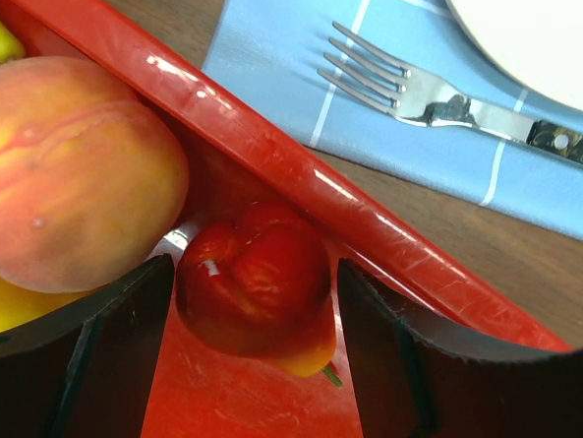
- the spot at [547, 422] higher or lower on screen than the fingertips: lower
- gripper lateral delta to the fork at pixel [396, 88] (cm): 6 to the right
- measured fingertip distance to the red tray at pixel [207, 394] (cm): 9
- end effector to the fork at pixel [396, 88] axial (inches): 3
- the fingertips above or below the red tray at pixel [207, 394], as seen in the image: above
